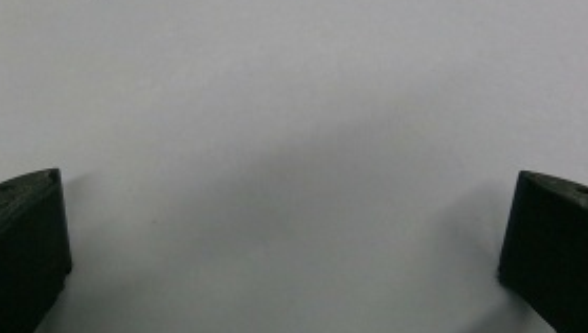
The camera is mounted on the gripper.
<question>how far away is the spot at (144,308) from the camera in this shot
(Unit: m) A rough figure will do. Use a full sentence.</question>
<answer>The depth at the spot at (144,308) is 0.10 m.</answer>
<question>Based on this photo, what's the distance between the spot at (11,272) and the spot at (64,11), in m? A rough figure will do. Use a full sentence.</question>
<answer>The direct distance between the spot at (11,272) and the spot at (64,11) works out to 0.09 m.</answer>
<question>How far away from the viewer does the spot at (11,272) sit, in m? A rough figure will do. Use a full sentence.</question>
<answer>In camera coordinates, the spot at (11,272) has a depth of 0.07 m.</answer>
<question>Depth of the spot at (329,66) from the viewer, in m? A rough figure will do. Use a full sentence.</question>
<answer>From the lens, the spot at (329,66) is about 0.12 m away.</answer>
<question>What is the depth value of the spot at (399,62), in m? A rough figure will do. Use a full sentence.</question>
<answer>The depth of the spot at (399,62) is 0.13 m.</answer>
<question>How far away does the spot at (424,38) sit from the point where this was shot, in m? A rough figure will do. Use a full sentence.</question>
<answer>The estimated depth of the spot at (424,38) from the camera is 0.13 m.</answer>
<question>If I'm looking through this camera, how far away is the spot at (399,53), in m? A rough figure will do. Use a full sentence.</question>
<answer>The spot at (399,53) lies at roughly 0.13 m from the camera.</answer>
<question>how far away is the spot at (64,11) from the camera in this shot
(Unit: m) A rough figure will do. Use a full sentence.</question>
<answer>The camera sees the spot at (64,11) at a depth of 0.13 m.</answer>
